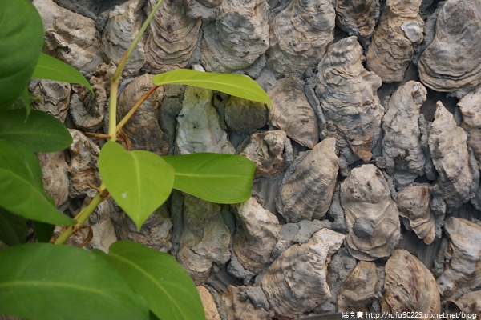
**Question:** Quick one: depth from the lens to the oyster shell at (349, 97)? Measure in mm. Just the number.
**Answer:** 690

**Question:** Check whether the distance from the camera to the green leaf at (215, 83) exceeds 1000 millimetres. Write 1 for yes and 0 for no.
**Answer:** 0

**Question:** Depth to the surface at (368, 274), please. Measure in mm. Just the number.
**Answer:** 709

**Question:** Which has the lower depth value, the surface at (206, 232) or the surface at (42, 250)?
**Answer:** surface at (42, 250)

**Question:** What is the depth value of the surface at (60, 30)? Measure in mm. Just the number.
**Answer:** 650

